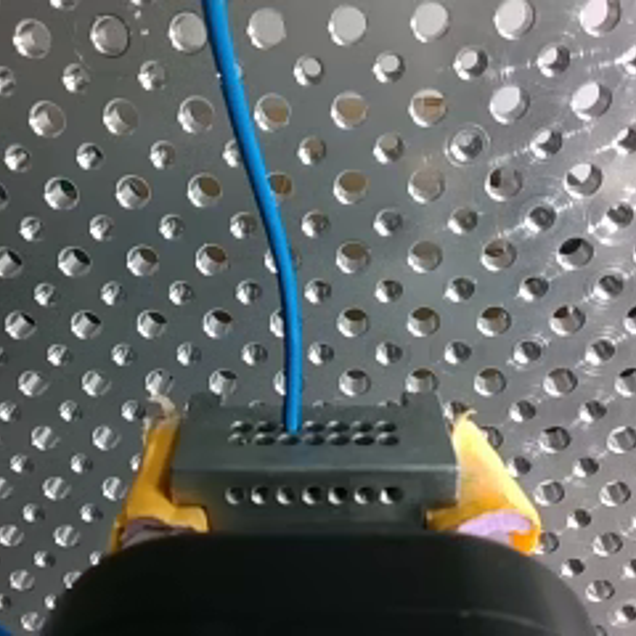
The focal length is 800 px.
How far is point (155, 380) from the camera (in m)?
0.248
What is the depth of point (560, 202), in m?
0.213
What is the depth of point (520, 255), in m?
0.220
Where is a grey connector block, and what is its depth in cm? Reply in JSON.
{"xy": [348, 475], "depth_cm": 12.0}
